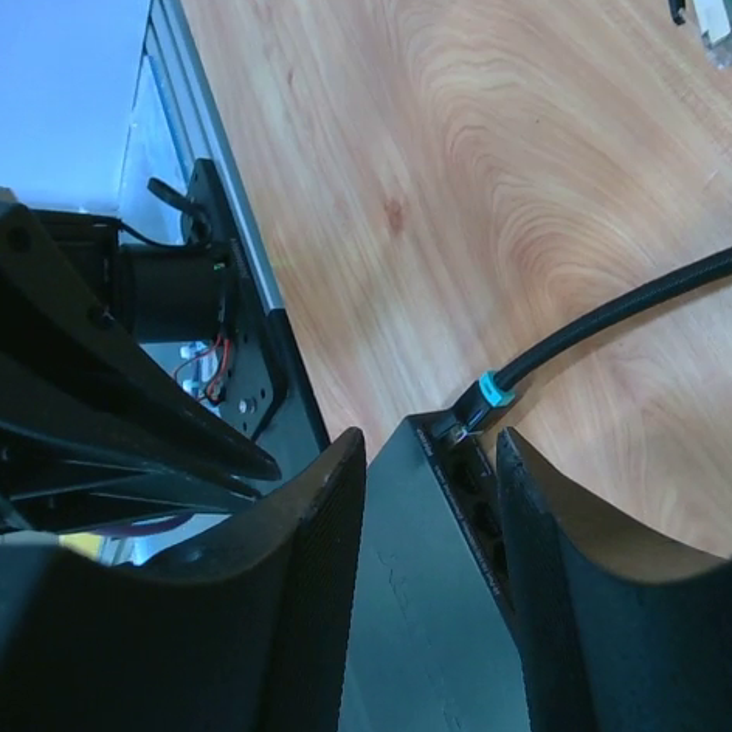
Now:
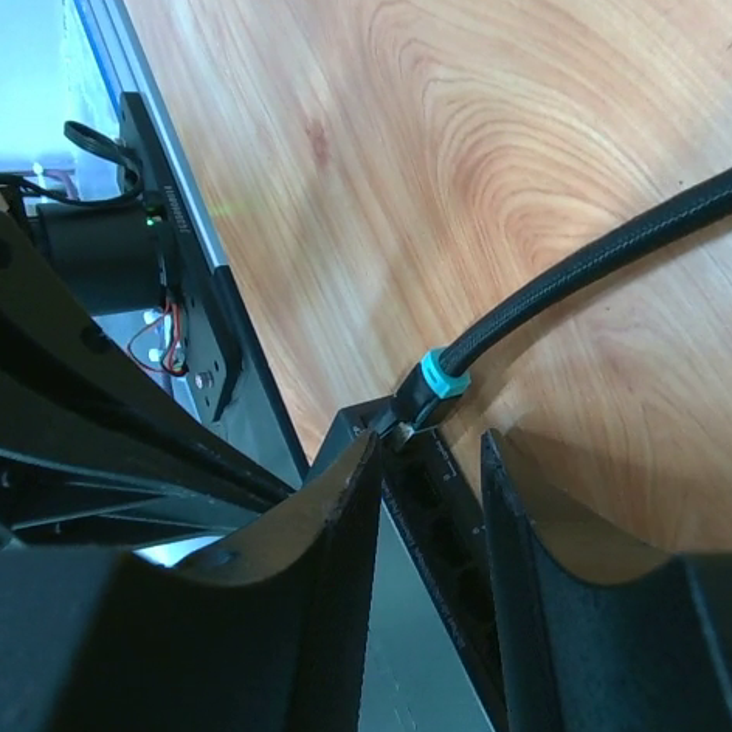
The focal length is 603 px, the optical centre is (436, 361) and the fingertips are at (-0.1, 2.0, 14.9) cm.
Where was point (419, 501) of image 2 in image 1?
[464, 488]
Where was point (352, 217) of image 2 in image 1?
[419, 275]
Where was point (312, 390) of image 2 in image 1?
[357, 413]
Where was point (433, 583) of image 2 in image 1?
[476, 547]
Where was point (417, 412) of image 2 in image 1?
[470, 418]
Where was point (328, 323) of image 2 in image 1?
[384, 359]
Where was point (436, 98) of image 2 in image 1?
[502, 196]
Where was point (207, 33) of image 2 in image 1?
[297, 124]
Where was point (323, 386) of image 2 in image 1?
[370, 410]
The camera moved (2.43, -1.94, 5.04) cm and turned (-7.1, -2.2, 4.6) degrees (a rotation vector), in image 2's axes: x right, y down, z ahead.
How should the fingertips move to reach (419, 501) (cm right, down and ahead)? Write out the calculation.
Same point in image 1: (464, 488)
Lens distortion: small
Without the rotation = (464, 488) rotated by (7.1, 2.2, -4.6) degrees = (494, 408)
Shift in y = 408 − 501 = -93 px
Pixels from centre = 408 − 361 = 47 px
Depth = (focal length × move down − pixels from centre × move ahead) ÷ shift = (603 × (-1.94) − 47 × 5.04) ÷ (-93) = (-1169.82 − 236.88) ÷ (-93) = -1406.7 ÷ (-93) = 15.1 cm
Right of the camera = (x − centre x) × depth ÷ focal length = (419 − 436) × 15.1 ÷ 603 = -0.4 cm
Down from the camera = (y − centre y) × depth ÷ focal length = (501 − 361) × 15.1 ÷ 603 = 3.5 cm
From the fingertips = (right, down, depth) − fingertips = (-0.4, 3.5, 15.1) − (-0.1, 2.0, 14.9) = (-0.3, 1.5, 0.2) cm
Between the fingers? maybe
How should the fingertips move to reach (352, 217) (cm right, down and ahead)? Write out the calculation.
Same point in image 1: (419, 275)
Lens distortion: small
Without the rotation = (419, 275) rotated by (7.1, 2.2, -4.6) degrees = (432, 198)
Shift in x = 432 − 352 = 80 px
Pixels from centre = 432 − 436 = -4 px
Depth = (focal length × move right − pixels from centre × move ahead) ÷ shift = (603 × 2.43 − (-4) × 5.04) ÷ 80 = (1465.29 − (-20.16)) ÷ 80 = 1485.45 ÷ 80 = 18.6 cm
Right of the camera = (x − centre x) × depth ÷ focal length = (352 − 436) × 18.6 ÷ 603 = -2.6 cm
Down from the camera = (y − centre y) × depth ÷ focal length = (217 − 361) × 18.6 ÷ 603 = -4.4 cm
From the fingertips = (right, down, depth) − fingertips = (-2.6, -4.4, 18.6) − (-0.1, 2.0, 14.9) = (-2.5, -6.4, 3.7) cm
Between the fingers? no
